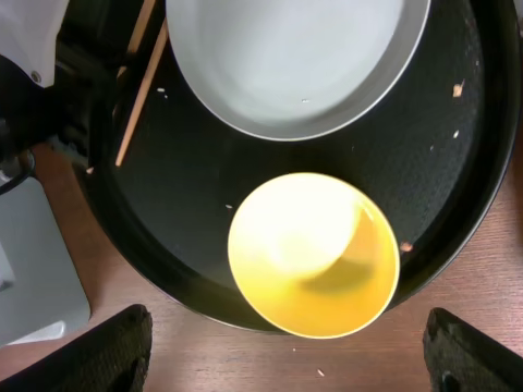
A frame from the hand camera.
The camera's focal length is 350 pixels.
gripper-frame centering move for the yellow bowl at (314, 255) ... Right by 2 cm, down by 9 cm.
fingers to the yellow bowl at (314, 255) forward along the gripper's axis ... 17 cm.
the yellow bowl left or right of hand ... Right.
